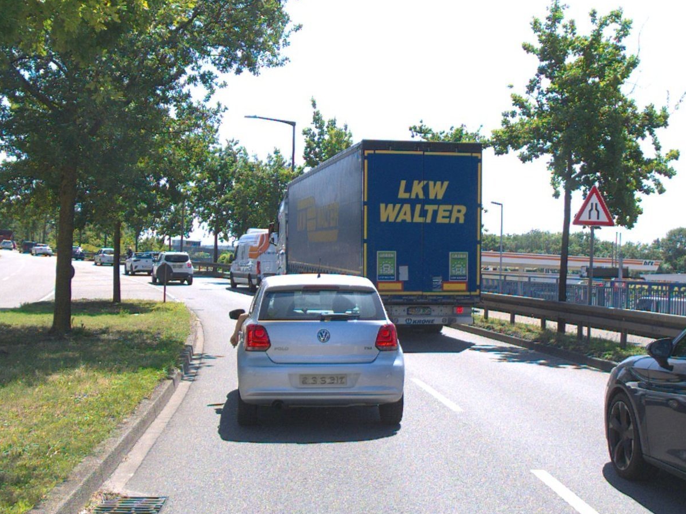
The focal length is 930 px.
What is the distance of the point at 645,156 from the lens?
65.0ft

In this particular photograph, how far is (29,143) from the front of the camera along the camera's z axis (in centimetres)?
1728

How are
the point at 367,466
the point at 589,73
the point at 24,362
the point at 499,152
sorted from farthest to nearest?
the point at 499,152 > the point at 589,73 > the point at 24,362 > the point at 367,466

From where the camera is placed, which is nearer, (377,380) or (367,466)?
(367,466)

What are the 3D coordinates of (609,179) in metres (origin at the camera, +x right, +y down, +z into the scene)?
(5.35, -1.49, 18.74)

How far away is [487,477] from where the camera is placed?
6.90m

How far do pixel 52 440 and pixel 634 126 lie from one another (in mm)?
15229

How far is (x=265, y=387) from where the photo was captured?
28.4 feet

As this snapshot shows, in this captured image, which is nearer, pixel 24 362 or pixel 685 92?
pixel 24 362

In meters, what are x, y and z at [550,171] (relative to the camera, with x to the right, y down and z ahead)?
(4.76, -1.86, 21.36)

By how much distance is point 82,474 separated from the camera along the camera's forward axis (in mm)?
6229

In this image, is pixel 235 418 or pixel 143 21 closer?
pixel 143 21

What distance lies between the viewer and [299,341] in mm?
8679

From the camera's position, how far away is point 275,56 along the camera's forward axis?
16.2 metres

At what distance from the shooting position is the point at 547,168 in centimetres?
2115

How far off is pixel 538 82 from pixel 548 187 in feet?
11.4

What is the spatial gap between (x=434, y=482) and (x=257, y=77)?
44.3ft

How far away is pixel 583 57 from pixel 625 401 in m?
13.1

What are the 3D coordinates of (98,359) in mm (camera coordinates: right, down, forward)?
(-3581, 1427, 13579)

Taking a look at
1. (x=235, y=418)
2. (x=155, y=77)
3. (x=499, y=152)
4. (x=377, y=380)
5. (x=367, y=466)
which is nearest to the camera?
(x=367, y=466)

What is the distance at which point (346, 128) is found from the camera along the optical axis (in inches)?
1739

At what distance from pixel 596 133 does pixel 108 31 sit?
12661 mm

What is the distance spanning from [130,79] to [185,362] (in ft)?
16.3
